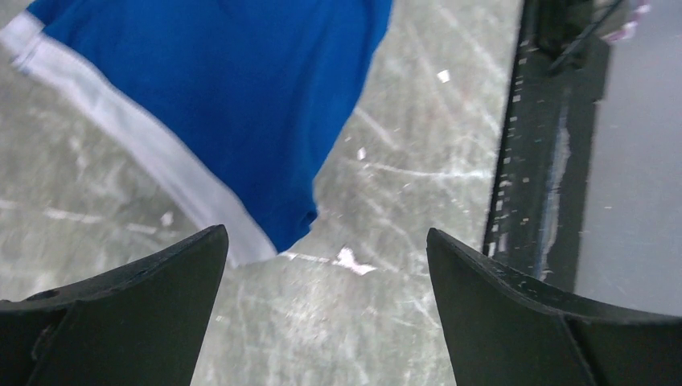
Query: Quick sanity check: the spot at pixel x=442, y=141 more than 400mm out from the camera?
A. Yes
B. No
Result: B.
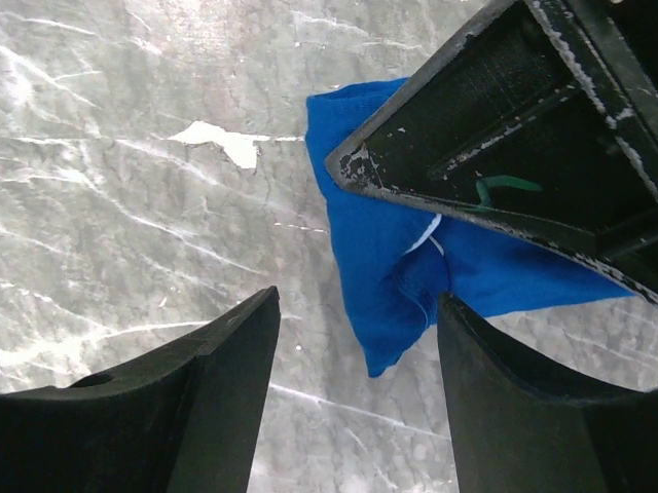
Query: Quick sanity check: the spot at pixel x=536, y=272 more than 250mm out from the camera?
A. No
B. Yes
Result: A.
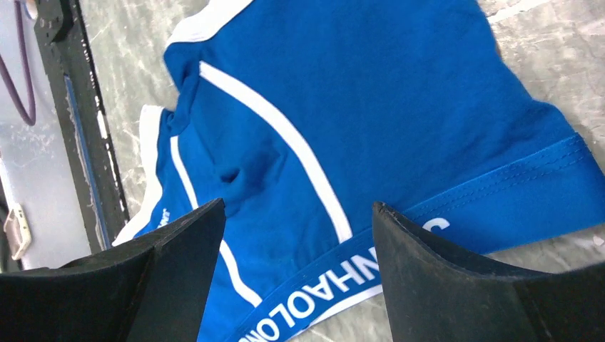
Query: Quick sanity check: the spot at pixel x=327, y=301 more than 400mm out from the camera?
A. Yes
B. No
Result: B.
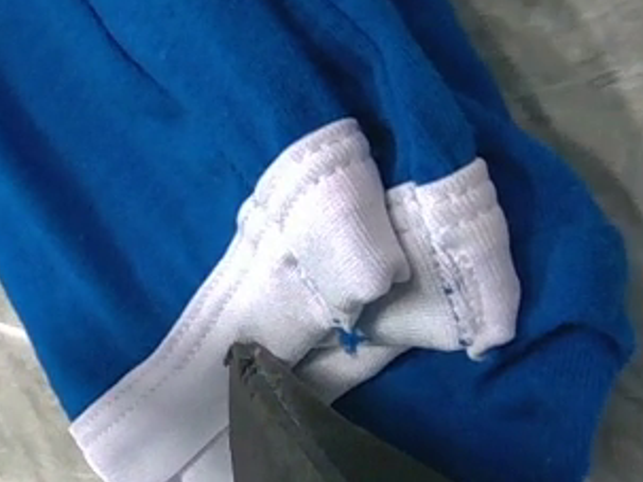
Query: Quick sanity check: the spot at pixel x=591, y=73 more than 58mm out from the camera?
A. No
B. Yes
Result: B.
